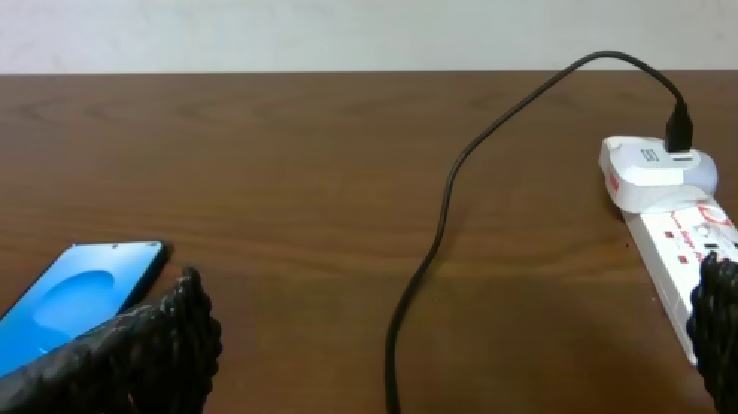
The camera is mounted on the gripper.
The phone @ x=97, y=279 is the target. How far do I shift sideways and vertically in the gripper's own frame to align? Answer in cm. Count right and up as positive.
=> (-22.9, -14.2)
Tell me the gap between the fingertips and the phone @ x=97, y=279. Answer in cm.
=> 32.3
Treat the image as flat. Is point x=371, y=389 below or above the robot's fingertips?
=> below
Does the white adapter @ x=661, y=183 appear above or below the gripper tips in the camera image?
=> above
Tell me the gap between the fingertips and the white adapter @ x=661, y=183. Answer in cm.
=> 26.8
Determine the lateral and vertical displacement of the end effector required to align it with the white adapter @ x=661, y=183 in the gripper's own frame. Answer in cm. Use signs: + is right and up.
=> (14.3, -8.6)
